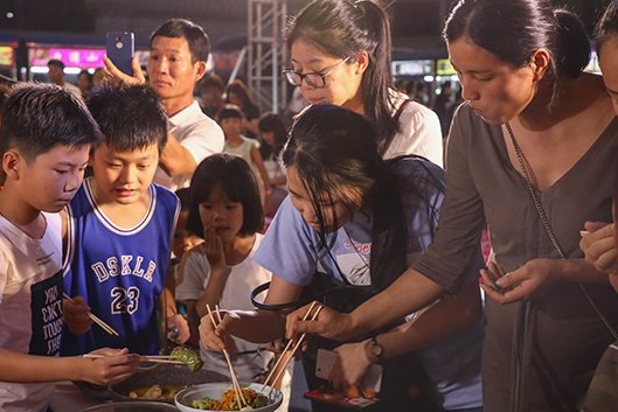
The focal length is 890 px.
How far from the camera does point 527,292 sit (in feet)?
4.83

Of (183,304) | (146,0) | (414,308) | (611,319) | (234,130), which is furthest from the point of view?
(146,0)

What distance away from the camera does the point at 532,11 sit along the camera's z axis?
4.81ft

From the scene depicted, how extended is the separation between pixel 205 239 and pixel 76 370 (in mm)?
965

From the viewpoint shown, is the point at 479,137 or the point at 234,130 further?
the point at 234,130

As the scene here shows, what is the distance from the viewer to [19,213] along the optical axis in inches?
75.2

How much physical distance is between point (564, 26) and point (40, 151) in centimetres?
107

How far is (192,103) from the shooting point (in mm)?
3015

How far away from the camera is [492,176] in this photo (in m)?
1.61

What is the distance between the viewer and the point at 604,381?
1110 millimetres

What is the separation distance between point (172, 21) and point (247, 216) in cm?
73

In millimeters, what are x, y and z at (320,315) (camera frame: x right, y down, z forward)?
(25, 237, 1917)

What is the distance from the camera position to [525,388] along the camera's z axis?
1580mm

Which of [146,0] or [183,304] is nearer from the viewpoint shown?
[183,304]

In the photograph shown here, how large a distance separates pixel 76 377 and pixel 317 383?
0.55 meters

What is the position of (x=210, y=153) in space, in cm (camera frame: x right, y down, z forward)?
(-31, -17, 288)

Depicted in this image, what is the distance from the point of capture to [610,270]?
4.23 feet

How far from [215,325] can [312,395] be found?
0.89 ft

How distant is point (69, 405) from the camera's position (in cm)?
205

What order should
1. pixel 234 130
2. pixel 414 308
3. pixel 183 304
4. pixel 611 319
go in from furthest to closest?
pixel 234 130
pixel 183 304
pixel 414 308
pixel 611 319

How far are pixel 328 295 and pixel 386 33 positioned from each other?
64cm

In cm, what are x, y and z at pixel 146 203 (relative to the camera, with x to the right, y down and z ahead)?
(-41, -1, 226)

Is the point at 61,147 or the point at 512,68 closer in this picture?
the point at 512,68
